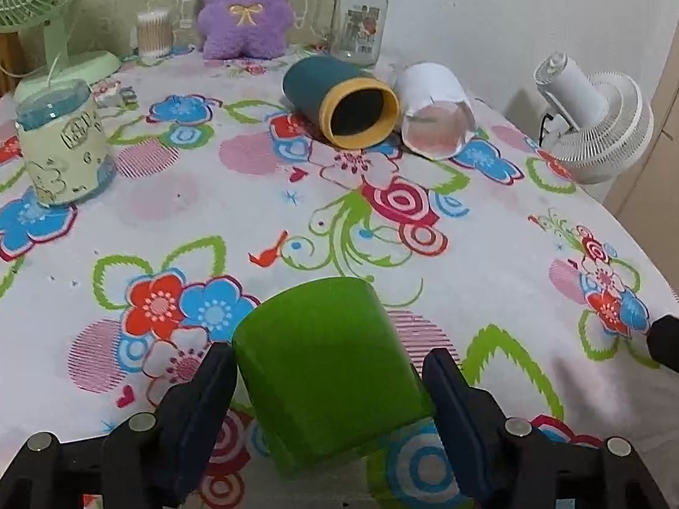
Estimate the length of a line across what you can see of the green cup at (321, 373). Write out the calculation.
Physical size: about 4.6 cm
Opposite edges: (254, 407), (397, 336)
Size in pixels = sqrt((397 - 254)^2 + (407 - 336)^2) = 160 px
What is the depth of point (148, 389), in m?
0.132
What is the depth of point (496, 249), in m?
0.220
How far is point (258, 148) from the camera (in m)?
0.274
